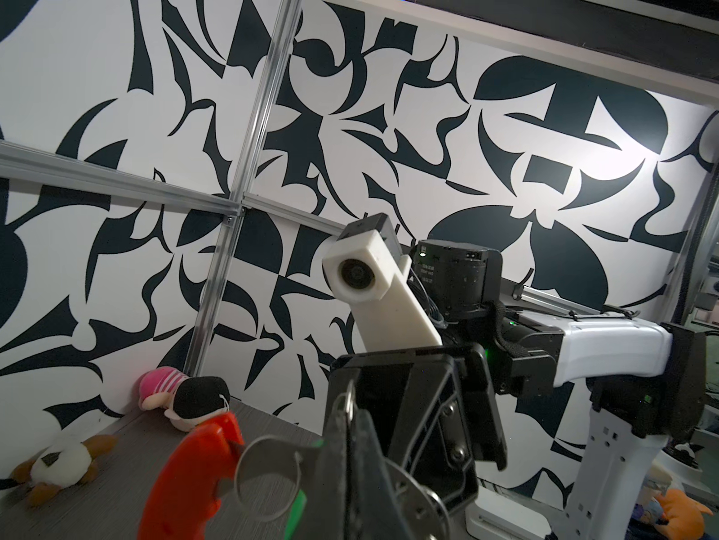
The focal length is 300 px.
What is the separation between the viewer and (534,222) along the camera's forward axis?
0.72 m

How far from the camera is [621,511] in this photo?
39.9 centimetres

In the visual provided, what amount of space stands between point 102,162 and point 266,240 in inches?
15.50

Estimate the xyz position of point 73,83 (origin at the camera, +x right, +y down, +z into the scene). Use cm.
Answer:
(-33.3, -20.2, 32.7)

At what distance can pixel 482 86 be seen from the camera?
70.1 cm

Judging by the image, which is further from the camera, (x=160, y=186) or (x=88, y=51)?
(x=160, y=186)

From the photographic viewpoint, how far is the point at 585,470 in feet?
1.39

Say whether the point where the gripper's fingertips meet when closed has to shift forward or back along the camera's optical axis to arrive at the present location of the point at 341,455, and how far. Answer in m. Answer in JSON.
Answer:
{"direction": "back", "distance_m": 0.021}

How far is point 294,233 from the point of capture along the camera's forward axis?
2.488ft

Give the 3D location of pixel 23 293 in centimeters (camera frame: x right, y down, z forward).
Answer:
(-41.5, 2.7, 35.4)

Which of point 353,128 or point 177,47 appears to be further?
point 353,128

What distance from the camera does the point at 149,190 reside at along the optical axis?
1.493 feet

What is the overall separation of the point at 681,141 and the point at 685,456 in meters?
1.05

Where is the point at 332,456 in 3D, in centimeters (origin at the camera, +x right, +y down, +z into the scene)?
(-0.7, 4.2, 7.4)

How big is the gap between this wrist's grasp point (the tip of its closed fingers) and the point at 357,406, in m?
0.08

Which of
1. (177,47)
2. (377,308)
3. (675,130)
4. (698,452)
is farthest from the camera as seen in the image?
(698,452)

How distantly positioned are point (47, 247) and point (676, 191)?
45.63 inches

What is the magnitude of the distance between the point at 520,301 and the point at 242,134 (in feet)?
2.45

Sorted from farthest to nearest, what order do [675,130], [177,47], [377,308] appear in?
1. [675,130]
2. [177,47]
3. [377,308]

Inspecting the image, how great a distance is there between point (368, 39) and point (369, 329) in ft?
2.49

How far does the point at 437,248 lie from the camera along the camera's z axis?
9.64 inches

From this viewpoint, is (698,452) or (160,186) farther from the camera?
(698,452)

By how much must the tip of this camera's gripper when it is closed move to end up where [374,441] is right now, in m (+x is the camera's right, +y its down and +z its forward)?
(0.009, -0.006, -0.015)

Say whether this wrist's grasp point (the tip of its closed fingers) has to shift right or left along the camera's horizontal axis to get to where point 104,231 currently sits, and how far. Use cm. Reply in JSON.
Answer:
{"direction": "left", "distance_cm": 38.0}

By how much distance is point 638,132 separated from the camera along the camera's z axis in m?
0.69

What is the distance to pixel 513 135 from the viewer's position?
2.318ft

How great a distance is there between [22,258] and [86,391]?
0.26m
